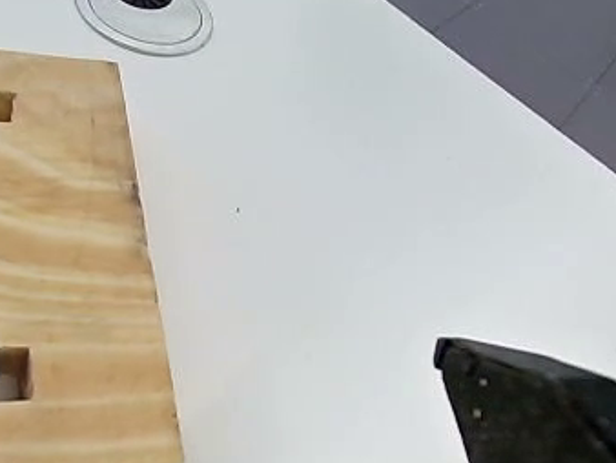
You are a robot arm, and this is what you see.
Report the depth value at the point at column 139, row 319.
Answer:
~13.7cm
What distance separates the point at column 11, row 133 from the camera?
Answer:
~15.8cm
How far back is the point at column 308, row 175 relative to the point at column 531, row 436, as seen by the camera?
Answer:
~15.5cm
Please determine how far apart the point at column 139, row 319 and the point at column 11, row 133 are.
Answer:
~7.1cm
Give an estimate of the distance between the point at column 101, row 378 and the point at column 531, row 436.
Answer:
~9.3cm
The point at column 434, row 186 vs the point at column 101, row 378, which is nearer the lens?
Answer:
The point at column 101, row 378
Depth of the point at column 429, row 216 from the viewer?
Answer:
~24.2cm
